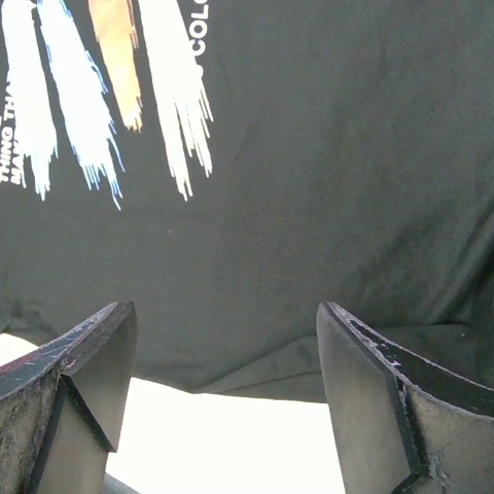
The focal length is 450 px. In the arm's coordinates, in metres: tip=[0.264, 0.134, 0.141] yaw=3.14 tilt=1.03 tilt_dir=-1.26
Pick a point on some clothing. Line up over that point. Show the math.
Clothing: pixel (281, 154)
Where the gripper would land: (324, 301)
Gap right in the image ≈ -0.024 m
Gap up in the image ≈ 0.090 m
Image right, in the arm's axes = (cos(yaw), sin(yaw)) = (cos(3.14), sin(3.14)) = (-1.000, 0.002)
Image up, in the arm's axes = (-sin(yaw), cos(yaw)) = (-0.002, -1.000)
Move = gap right × image right + gap up × image up = -0.024 × (-1.000, 0.002) + 0.090 × (-0.002, -1.000) = (0.024, -0.090) m
Goal = tip + move = (0.264, 0.134) + (0.024, -0.090) = (0.288, 0.044) m
Length of the move = √(0.024² + (-0.090)²) = 0.093 m
Already lined up (within 0.02 m)? 0.093 ≥ 0.02, so no
